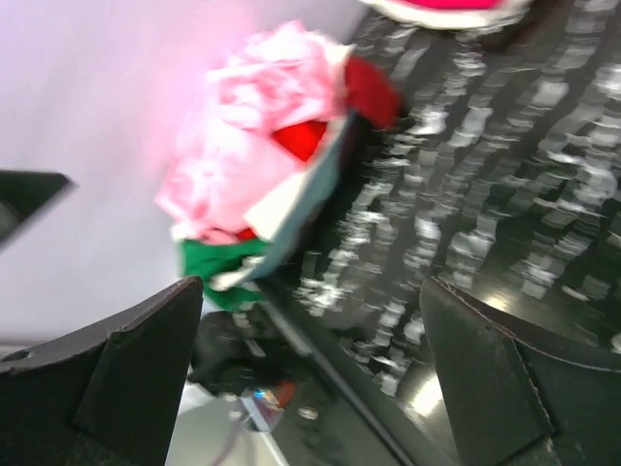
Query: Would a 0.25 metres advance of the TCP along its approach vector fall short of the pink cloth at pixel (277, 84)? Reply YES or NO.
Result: YES
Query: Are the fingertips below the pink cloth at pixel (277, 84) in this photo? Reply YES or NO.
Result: YES
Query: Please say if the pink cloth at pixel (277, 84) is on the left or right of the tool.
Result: left
